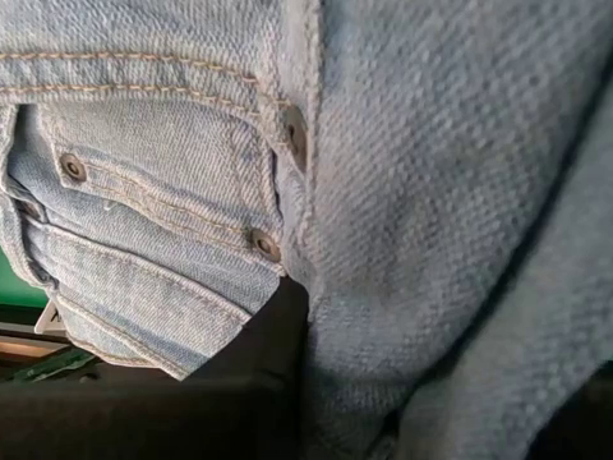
[request] Next: the spot at pixel (474, 352) or the spot at pixel (90, 280), which is closer to the camera?
[reply] the spot at pixel (474, 352)
[request] Along the viewing direction, how far away is the spot at pixel (289, 323)?
[reply] 7.6cm
[request] Can you tell if the spot at pixel (411, 329) is more than 15cm away from the camera?
[reply] no
[request] Farther one, the spot at pixel (350, 280) or the spot at pixel (545, 22)?
[reply] the spot at pixel (350, 280)
[request] Camera-to-spot at pixel (400, 400) range?
[reply] 7.5cm
